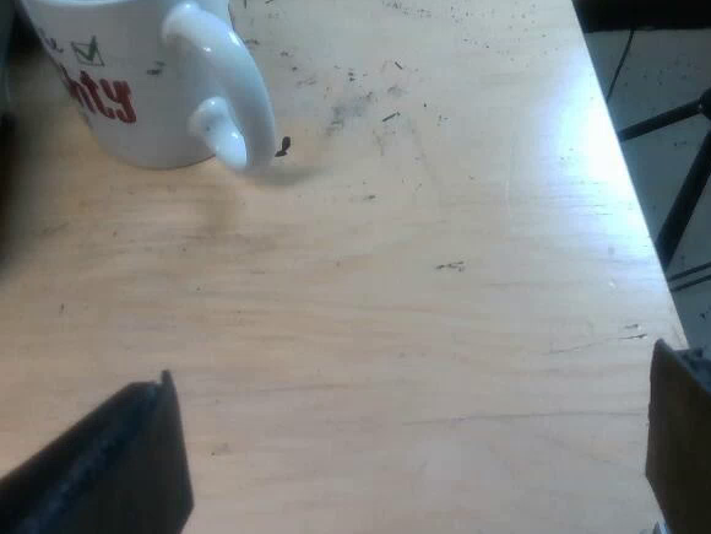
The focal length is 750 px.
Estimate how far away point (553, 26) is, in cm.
40.7
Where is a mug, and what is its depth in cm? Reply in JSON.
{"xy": [110, 70], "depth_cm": 30.1}
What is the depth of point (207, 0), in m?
0.30
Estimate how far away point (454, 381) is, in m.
0.29
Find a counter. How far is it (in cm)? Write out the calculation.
Position in the image: (430, 265)
Opposite edges: (7, 255), (653, 255)
Size in pixels = 653 − 7 = 646 px
Real size ≈ 28.1 cm
Distance = focal length × real size ÷ size in pixels = 750 × 28.1 ÷ 646 = 32.6 cm
